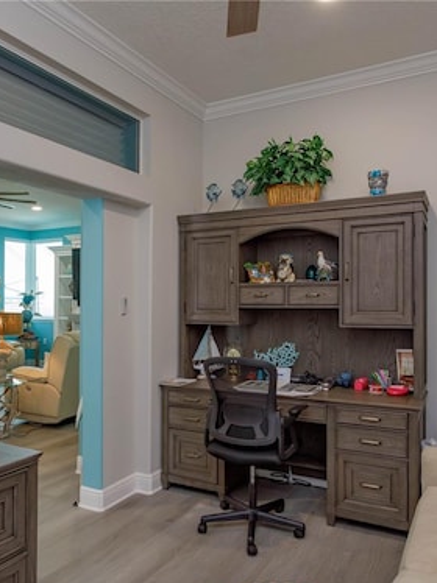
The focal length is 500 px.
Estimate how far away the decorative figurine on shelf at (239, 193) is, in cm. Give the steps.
Edge pixels: (239, 178), (239, 209)
True size ≈ 23.6 cm
Apparent size = 209 - 178 = 31 px
Depth = focal length · true size / apparent size = 500 · 23.6 / 31 = 380.6 cm
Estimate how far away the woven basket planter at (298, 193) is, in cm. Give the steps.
Edge pixels: (266, 196), (322, 192)
True size ≈ 39.9 cm
Apparent size = √((322 - 266)² + (196 - 192)²) = 56 px
Depth = focal length · true size / apparent size = 500 · 39.9 / 56 = 356.2 cm
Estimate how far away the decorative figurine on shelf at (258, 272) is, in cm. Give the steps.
Edge pixels: (245, 272), (274, 272)
True size ≈ 21.3 cm
Apparent size = 274 - 245 = 29 px
Depth = focal length · true size / apparent size = 500 · 21.3 / 29 = 367.2 cm
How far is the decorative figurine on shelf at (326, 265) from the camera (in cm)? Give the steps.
Edge pixels: (322, 250), (323, 281)
True size ≈ 21.1 cm
Apparent size = √((323 - 322)² + (281 - 250)²) = 31 px
Depth = focal length · true size / apparent size = 500 · 21.1 / 31 = 340.3 cm
